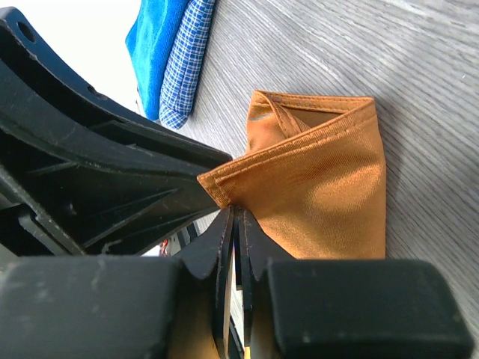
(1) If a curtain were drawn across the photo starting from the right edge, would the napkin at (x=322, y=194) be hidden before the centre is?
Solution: yes
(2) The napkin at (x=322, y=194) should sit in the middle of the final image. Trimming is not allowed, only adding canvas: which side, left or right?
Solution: right
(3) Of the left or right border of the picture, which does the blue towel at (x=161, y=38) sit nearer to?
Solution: left
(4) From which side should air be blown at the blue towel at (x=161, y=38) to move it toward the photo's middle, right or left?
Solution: left
